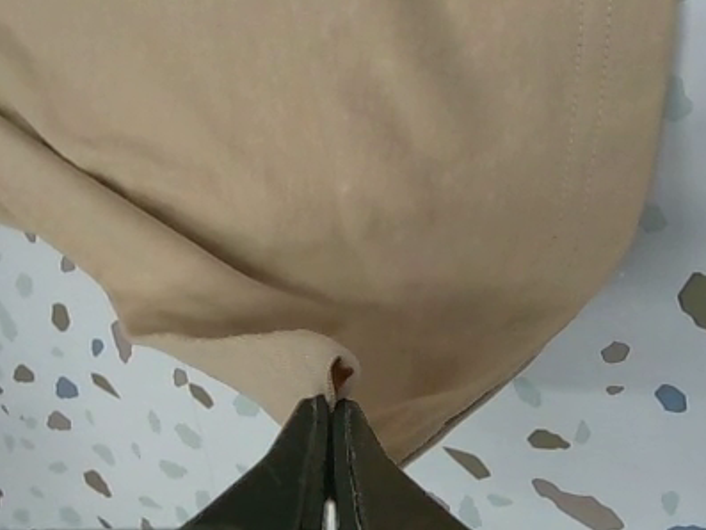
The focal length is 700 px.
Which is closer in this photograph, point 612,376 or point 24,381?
point 612,376

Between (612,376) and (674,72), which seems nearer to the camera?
(674,72)

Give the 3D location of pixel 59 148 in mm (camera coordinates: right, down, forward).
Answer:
(-120, -47, 287)

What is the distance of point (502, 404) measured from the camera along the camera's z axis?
0.23 m

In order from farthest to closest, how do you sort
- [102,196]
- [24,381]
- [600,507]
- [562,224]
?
[24,381]
[102,196]
[600,507]
[562,224]

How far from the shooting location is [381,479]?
0.10m

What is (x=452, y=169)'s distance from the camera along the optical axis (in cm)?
21.2

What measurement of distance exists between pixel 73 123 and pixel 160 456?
15.6cm

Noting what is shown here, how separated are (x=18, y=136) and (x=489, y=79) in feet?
0.66

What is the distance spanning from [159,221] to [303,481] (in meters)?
0.20

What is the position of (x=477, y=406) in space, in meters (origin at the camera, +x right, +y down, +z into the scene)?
(0.040, 0.045, 0.221)

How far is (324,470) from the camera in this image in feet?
0.34

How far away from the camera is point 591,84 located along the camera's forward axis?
188 millimetres

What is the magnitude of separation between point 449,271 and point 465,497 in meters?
0.09

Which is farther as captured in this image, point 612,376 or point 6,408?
point 6,408

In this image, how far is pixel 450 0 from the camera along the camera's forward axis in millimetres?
199

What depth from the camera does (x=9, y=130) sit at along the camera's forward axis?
0.964 feet

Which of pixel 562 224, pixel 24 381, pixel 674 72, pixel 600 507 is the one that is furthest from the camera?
pixel 24 381

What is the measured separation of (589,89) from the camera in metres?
0.19

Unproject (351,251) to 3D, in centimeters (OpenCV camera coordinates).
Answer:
(-0.1, -0.4, 23.8)

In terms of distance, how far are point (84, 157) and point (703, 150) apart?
0.725 feet

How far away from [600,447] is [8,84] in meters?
0.27

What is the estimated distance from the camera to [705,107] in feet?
0.58
